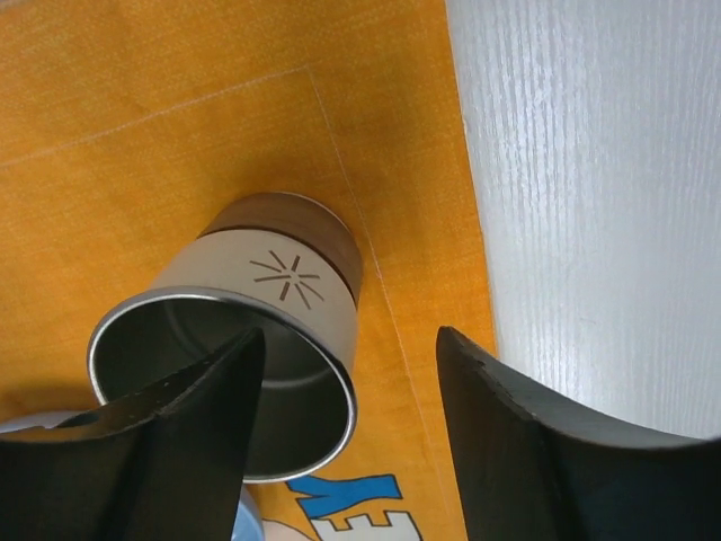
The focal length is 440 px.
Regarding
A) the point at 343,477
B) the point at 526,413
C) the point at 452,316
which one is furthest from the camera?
the point at 343,477

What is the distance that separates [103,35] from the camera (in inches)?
5.86

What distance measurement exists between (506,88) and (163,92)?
122mm

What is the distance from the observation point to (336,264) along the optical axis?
15.1 cm

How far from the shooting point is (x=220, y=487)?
10.1cm

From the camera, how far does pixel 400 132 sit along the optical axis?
161mm

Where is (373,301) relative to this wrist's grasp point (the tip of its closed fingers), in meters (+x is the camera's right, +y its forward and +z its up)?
(0.010, 0.053, 0.008)

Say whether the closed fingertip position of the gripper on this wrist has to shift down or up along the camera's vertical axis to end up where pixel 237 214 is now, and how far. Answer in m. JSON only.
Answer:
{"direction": "up", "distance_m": 0.041}

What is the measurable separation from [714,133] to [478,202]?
83mm

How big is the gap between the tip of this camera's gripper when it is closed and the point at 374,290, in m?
0.053

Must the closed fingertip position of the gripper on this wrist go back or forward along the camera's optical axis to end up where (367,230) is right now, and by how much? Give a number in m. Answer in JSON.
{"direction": "forward", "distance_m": 0.034}

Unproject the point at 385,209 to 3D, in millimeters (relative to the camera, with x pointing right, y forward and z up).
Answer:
(10, 178, 26)

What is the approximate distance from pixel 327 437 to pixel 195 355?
0.061 meters

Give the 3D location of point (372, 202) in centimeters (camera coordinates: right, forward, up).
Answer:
(0.5, 17.6, 2.9)

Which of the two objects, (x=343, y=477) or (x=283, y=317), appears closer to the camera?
(x=283, y=317)

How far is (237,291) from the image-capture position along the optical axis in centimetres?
11.2

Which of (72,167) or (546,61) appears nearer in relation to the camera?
(546,61)

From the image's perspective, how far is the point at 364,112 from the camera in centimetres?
15.8

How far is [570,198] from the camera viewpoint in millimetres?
170

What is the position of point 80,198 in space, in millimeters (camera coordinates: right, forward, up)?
(-119, 186, 32)

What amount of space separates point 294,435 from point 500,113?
13.4 centimetres

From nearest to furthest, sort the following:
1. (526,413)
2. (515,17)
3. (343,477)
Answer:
(526,413) → (515,17) → (343,477)

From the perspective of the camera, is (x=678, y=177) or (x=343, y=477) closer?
(x=678, y=177)

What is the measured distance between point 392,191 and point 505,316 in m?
0.081

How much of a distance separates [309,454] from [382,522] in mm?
199

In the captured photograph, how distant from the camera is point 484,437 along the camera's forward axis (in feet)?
0.314

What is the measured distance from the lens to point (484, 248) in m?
0.185
